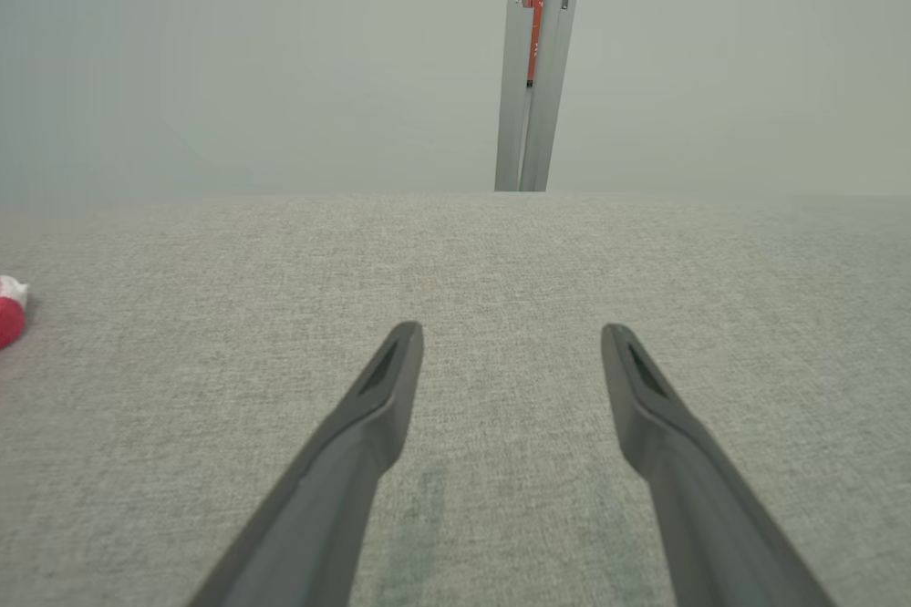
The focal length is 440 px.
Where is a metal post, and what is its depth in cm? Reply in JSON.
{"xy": [543, 92], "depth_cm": 55.7}
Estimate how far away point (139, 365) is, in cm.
15.3
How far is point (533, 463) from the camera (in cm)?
13.3
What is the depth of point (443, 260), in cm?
22.2
